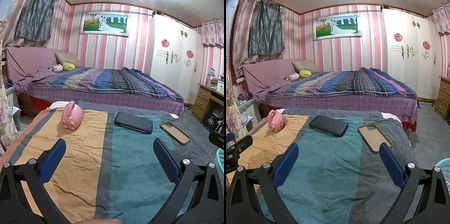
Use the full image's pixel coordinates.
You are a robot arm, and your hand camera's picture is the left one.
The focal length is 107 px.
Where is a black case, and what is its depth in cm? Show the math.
Pixel: (133, 122)
Endpoints: (115, 117), (152, 127)
Size in pixels = sqrt((152 - 115)**2 + (127 - 117)**2) = 38 px
Physical size ~ 15.6 cm
Distance from the camera = focal length * physical size / size in pixels = 107 * 15.6 / 38 = 43.9 cm
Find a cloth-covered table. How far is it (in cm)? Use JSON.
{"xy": [123, 163], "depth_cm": 25.5}
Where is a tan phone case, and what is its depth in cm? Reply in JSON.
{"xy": [175, 132], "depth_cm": 38.7}
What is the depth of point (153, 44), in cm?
192.2
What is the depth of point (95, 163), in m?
0.249
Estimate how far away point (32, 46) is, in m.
1.310
